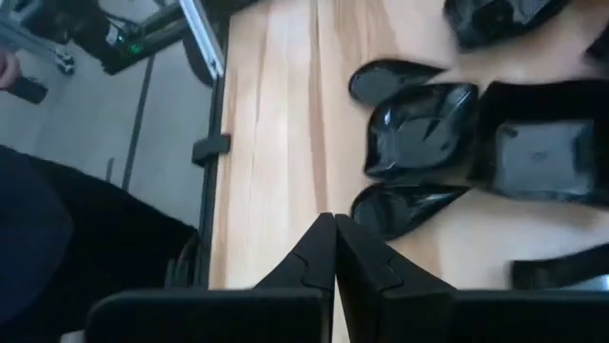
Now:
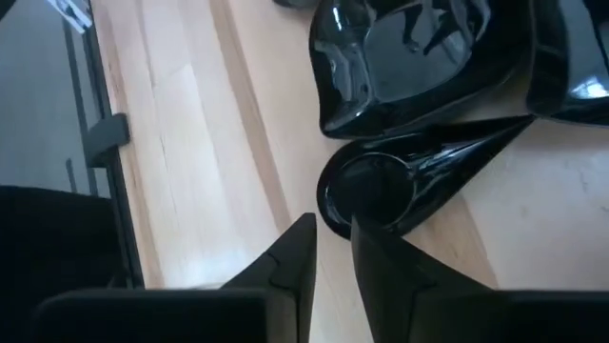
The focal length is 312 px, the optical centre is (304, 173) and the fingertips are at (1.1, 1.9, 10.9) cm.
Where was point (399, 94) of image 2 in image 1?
[410, 164]
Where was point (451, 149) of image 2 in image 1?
[429, 196]
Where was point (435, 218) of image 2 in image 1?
[417, 233]
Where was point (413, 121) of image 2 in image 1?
[416, 175]
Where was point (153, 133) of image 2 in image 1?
[248, 150]
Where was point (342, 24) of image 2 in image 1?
[389, 121]
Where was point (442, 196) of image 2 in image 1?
[417, 222]
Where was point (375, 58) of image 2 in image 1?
[401, 141]
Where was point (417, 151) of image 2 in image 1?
[412, 194]
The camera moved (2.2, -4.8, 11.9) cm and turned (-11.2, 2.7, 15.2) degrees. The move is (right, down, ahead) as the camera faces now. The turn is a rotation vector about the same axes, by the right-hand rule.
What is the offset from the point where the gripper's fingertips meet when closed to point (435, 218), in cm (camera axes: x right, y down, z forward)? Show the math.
In image 1: (417, 233)
Lens distortion: small
With the camera's turn undone = (417, 233) rotated by (11.2, -2.7, -15.2) degrees = (403, 143)
Shift in y = 143 - 218 = -75 px
Pixels from centre = 143 - 173 = -30 px
Depth = (focal length * move down - pixels from centre * move ahead) / shift = (312 * (-4.8) - (-30) * 11.9) / (-75) = (-1497.6 - (-357)) / (-75) = -1140.6 / (-75) = 15.2 cm
Right of the camera = (x - centre x) * depth / focal length = (435 - 304) * 15.2 / 312 = 6.4 cm
Down from the camera = (y - centre y) * depth / focal length = (218 - 173) * 15.2 / 312 = 2.2 cm
From the fingertips = (right, down, depth) - fingertips = (6.4, 2.2, 15.2) - (1.1, 1.9, 10.9) = (5.3, 0.3, 4.3) cm
Between the fingers? no
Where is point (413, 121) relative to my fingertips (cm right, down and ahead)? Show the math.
In image 1: (416, 175)
Lens distortion: small
With the camera's turn undone = (416, 175) rotated by (11.2, -2.7, -15.2) degrees = (391, 86)
Shift in y = 86 - 121 = -35 px
Pixels from centre = 86 - 173 = -87 px
Depth = (focal length * move down - pixels from centre * move ahead) / shift = (312 * (-4.8) - (-87) * 11.9) / (-35) = (-1497.6 - (-1035.3)) / (-35) = -462.3 / (-35) = 13.2 cm
Right of the camera = (x - centre x) * depth / focal length = (413 - 304) * 13.2 / 312 = 4.6 cm
Down from the camera = (y - centre y) * depth / focal length = (121 - 173) * 13.2 / 312 = -2.2 cm
From the fingertips = (right, down, depth) - fingertips = (4.6, -2.2, 13.2) - (1.1, 1.9, 10.9) = (3.5, -4.1, 2.3) cm
Between the fingers? no
